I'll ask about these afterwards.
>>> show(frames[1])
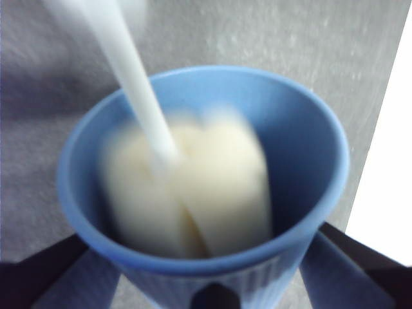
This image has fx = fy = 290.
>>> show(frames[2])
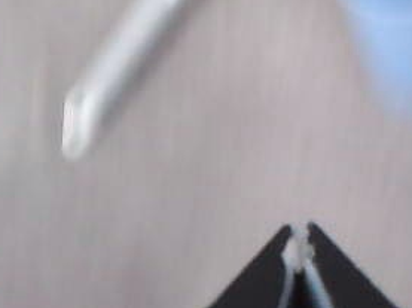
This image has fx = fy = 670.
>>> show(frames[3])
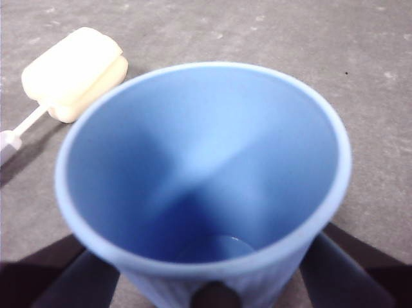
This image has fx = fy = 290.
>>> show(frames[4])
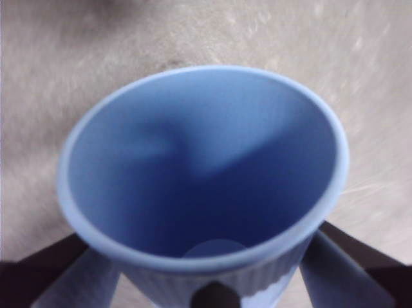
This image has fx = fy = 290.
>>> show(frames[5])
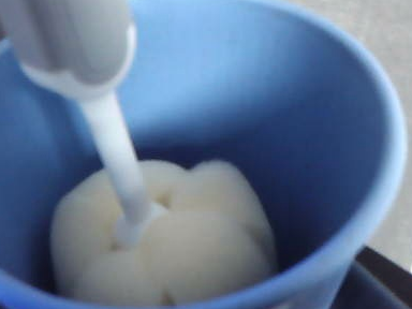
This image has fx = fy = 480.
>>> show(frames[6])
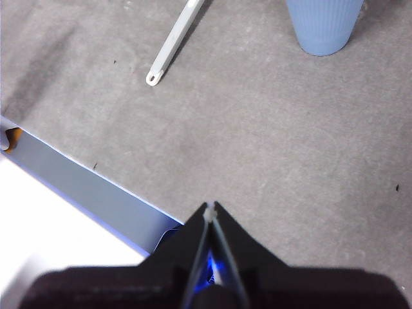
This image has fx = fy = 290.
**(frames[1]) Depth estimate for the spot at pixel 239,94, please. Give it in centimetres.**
It's roughly 10.8 cm from the lens.

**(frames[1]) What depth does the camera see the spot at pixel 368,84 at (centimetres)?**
About 50.9 cm from the camera.

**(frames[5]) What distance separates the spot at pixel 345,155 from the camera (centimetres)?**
I'd say 9.5 cm.

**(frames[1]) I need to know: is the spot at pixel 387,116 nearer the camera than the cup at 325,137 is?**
no

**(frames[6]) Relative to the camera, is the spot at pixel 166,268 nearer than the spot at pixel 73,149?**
yes

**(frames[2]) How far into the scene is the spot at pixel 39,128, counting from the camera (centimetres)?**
About 46.5 cm from the camera.

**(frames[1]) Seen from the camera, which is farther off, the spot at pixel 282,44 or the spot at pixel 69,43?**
The spot at pixel 282,44 is further away.

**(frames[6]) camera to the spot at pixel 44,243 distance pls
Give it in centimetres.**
Depth: 38.7 cm.

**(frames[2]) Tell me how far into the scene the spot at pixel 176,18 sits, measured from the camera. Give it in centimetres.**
The camera is 47.8 cm from the spot at pixel 176,18.

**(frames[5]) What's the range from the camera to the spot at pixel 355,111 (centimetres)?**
Roughly 8.9 cm.

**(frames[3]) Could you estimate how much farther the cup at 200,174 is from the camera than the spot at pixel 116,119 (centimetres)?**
The gap is 3.5 cm.

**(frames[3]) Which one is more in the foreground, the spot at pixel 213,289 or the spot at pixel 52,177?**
The spot at pixel 213,289 is in front.

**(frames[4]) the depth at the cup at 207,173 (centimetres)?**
It's roughly 13.4 cm from the lens.

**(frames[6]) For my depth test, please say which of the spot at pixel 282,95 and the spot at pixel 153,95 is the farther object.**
The spot at pixel 153,95, I'd say.

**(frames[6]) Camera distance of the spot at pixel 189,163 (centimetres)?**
Estimated at 34.9 cm.

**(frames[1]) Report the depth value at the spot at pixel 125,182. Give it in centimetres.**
10.0 cm, roughly.

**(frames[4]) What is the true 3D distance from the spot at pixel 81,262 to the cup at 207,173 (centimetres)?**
They're about 6.4 cm apart.

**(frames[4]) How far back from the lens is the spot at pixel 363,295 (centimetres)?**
Close to 7.9 cm.

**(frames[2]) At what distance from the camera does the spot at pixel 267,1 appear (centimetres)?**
Roughly 46.1 cm from the viewpoint.

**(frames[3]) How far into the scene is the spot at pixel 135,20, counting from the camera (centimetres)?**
That's 35.1 cm.

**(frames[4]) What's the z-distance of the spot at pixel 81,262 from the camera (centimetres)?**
I'd estimate 8.5 cm.

